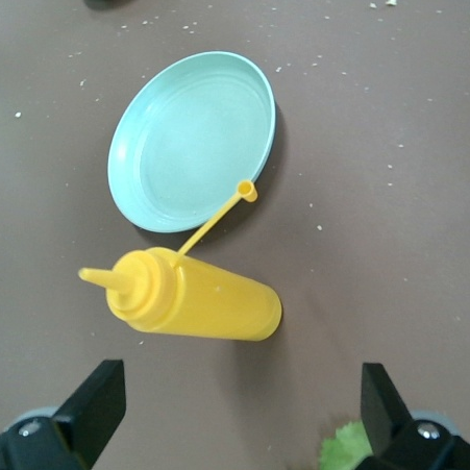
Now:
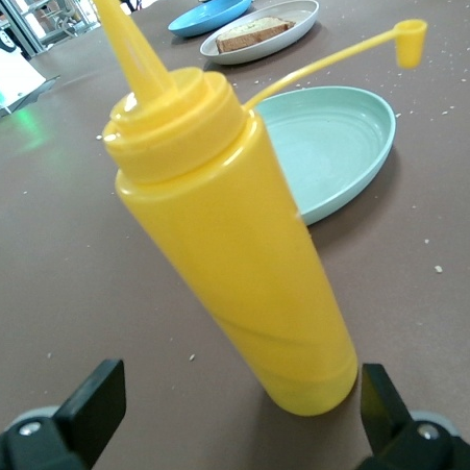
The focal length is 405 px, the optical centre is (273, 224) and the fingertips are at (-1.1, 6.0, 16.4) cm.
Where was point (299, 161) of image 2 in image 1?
[208, 135]
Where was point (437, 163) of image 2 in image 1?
[312, 125]
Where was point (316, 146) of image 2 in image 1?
[216, 114]
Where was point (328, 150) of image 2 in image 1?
[228, 119]
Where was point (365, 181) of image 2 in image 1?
[264, 162]
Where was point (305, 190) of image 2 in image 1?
[221, 169]
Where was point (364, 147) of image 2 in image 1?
[255, 113]
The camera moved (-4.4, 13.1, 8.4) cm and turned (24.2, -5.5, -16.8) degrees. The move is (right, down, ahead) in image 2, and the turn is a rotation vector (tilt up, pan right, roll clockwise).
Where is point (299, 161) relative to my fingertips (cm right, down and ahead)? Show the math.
Same point in image 1: (208, 135)
Lens distortion: small
With the camera's turn undone = (208, 135) rotated by (-24.2, 5.5, 16.8) degrees = (251, 297)
Parallax in y = 297 − 161 = 136 px
Pixels from centre = 297 − 224 = 73 px
Depth = (focal length × move down − pixels from centre × move ahead) / parallax = (405 × 13.1 − 73 × 8.4) / 136 = (5305.5 − 613.2) / 136 = 4692.3 / 136 = 34.5 cm
Right of the camera = (x − centre x) × depth / focal length = (299 − 273) × 34.5 / 405 = 2.2 cm
Down from the camera = (y − centre y) × depth / focal length = (161 − 224) × 34.5 / 405 = -5.4 cm
From the fingertips = (right, down, depth) − fingertips = (2.2, -5.4, 34.5) − (-1.1, 6.0, 16.4) = (3.3, -11.4, 18.1) cm
Between the fingers? no
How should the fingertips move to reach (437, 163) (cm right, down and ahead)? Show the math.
Same point in image 1: (312, 125)
Lens distortion: small
With the camera's turn undone = (312, 125) rotated by (-24.2, 5.5, 16.8) degrees = (353, 318)
Parallax in y = 318 − 163 = 155 px
Pixels from centre = 318 − 224 = 94 px
Depth = (focal length × move down − pixels from centre × move ahead) / parallax = (405 × 13.1 − 94 × 8.4) / 155 = (5305.5 − 789.6) / 155 = 4515.9 / 155 = 29.1 cm
Right of the camera = (x − centre x) × depth / focal length = (437 − 273) × 29.1 / 405 = 11.8 cm
Down from the camera = (y − centre y) × depth / focal length = (163 − 224) × 29.1 / 405 = -4.4 cm
From the fingertips = (right, down, depth) − fingertips = (11.8, -4.4, 29.1) − (-1.1, 6.0, 16.4) = (12.9, -10.4, 12.7) cm
Between the fingers? no
